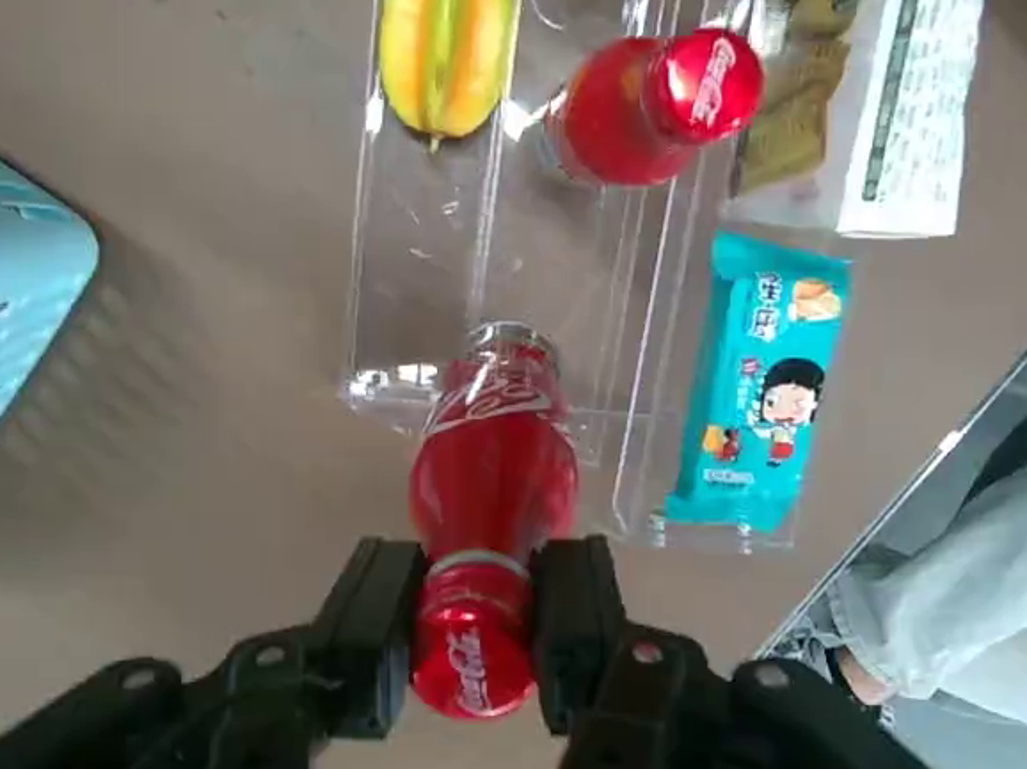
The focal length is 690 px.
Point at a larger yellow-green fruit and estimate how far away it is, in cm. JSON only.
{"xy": [443, 29], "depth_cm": 33.9}
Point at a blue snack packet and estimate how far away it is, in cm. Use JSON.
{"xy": [763, 373], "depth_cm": 27.0}
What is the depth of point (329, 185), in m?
0.416
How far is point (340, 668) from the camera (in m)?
0.105
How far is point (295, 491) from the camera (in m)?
0.459
